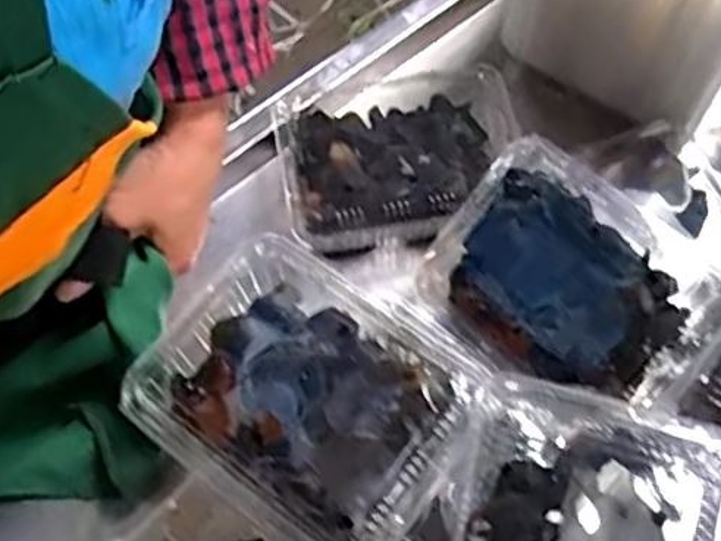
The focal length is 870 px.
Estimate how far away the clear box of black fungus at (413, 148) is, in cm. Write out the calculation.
Edge pixels: (283, 190), (520, 133)
Real size: about 17.9 cm
Size in pixels = sqrt((520 - 283)^2 + (190 - 133)^2) = 244 px
Distance from the camera = focal length * real size / size in pixels = 870 * 17.9 / 244 = 63.8 cm
